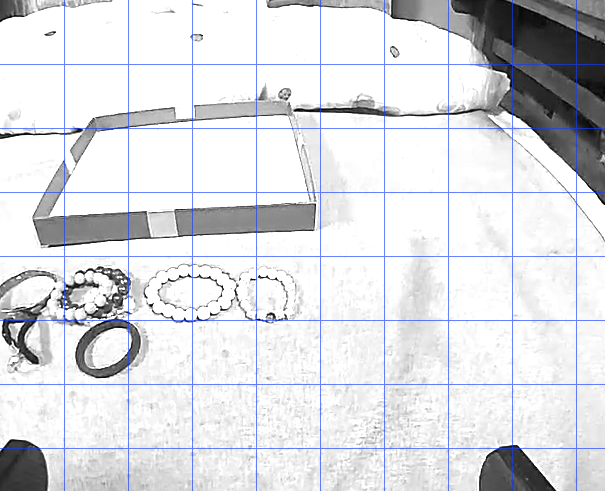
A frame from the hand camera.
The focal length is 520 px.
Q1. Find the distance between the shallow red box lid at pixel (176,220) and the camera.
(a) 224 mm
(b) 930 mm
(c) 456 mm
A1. (c) 456 mm

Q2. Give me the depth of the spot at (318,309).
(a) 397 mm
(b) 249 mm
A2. (a) 397 mm

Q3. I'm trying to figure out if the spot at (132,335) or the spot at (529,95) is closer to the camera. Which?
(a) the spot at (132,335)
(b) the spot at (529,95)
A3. (a) the spot at (132,335)

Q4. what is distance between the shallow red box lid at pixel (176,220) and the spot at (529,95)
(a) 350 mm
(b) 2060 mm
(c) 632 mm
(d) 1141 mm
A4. (d) 1141 mm

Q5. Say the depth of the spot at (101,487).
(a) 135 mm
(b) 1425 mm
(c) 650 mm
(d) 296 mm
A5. (d) 296 mm

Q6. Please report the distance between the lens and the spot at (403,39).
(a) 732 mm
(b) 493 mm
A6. (a) 732 mm

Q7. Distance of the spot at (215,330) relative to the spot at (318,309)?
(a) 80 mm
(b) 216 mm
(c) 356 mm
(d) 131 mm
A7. (a) 80 mm

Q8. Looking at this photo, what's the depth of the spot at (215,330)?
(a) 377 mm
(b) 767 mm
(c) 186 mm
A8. (a) 377 mm

